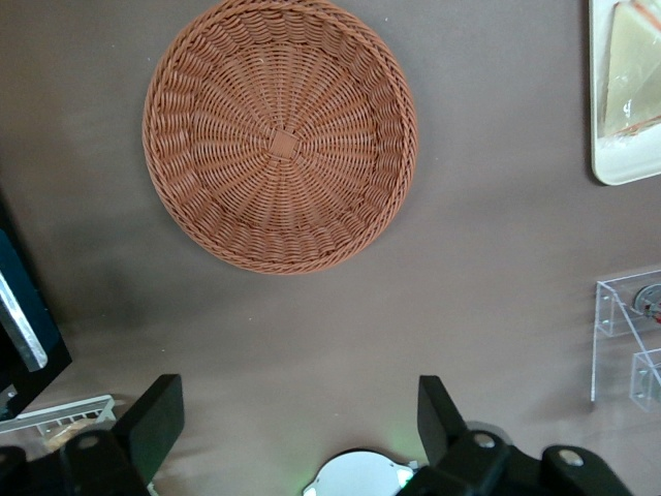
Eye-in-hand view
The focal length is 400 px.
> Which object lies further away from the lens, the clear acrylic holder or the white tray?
clear acrylic holder
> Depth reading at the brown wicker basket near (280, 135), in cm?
46.1
